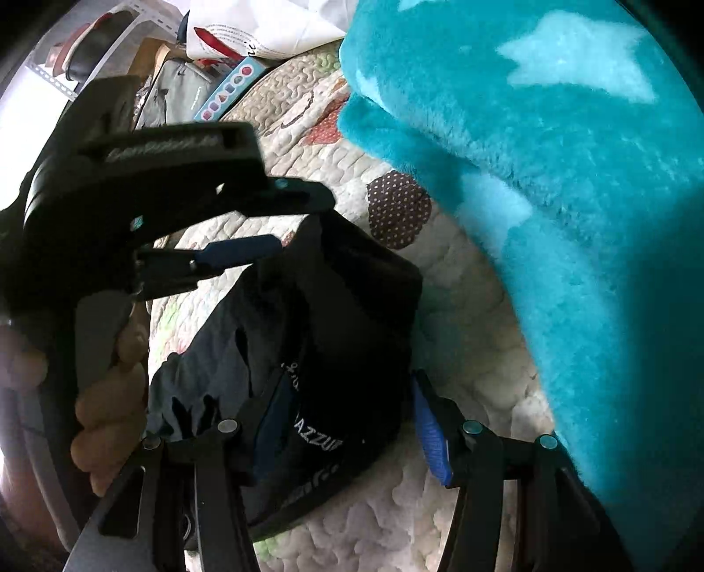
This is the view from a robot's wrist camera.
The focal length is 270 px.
Question: Q: distance between the quilt at pixel <466, 334> and the black pants at pixel <347, 308> (inches)?
Answer: 2.4 inches

Question: Along the viewing direction, how far away is the quilt at pixel <466, 334> (inches)?
Answer: 4.9 inches

Question: depth from camera for the spot at <447, 190>
I need it in inches.
Answer: 5.6 inches

Question: How much distance separates the camera from the spot at <319, 170> (inches)?
Answer: 9.8 inches

Question: Where along the depth axis is the black pants at pixel <347, 308>, counting from the camera (inches)?
Answer: 4.7 inches

Question: How far does the spot at <397, 219> lie from the point of view of this shot (inches)?
Answer: 6.8 inches

Question: distance camera the spot at <288, 138>
I need it in inches.
Answer: 11.4 inches

